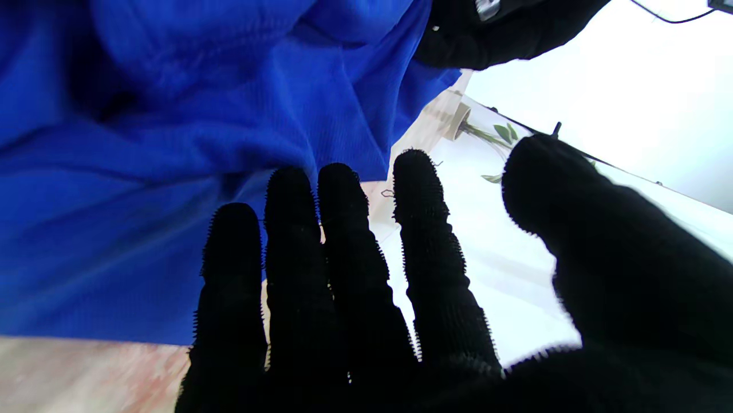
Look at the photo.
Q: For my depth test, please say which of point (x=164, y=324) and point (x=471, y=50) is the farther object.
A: point (x=471, y=50)
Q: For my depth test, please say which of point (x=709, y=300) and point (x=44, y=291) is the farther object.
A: point (x=44, y=291)
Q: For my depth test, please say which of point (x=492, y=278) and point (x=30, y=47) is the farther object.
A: point (x=492, y=278)
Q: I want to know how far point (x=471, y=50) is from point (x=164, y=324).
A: 10.1 in
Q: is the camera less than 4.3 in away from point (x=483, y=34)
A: no
